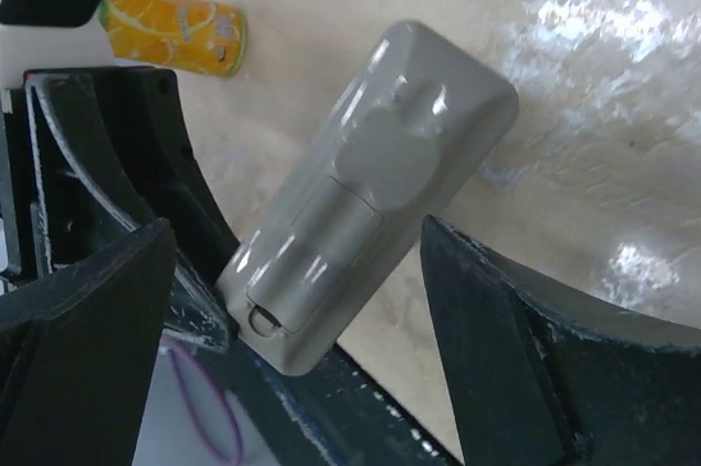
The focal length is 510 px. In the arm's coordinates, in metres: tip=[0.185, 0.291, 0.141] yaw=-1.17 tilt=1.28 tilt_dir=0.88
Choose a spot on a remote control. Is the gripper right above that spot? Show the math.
Remote control: at (368, 199)
Spot straight below the gripper: (361, 229)
Gap right in the picture ~ 0.004 m
Gap up in the picture ~ 0.009 m
Picture right, in the arm's axes = (cos(yaw), sin(yaw)) = (cos(-1.17), sin(-1.17)) = (0.390, -0.921)
Picture up, in the arm's axes = (-sin(yaw), cos(yaw)) = (0.921, 0.390)
Move = gap right * picture right + gap up * picture up = 0.004 * (0.390, -0.921) + 0.009 * (0.921, 0.390) = (0.010, 0.000) m
Goal = tip + move = (0.185, 0.291) + (0.010, 0.000) = (0.195, 0.291) m
Length of the move = sqrt(0.010**2 + 0.000**2) = 0.010 m
Lined up (within 0.02 m)? 0.010 < 0.02, so yes
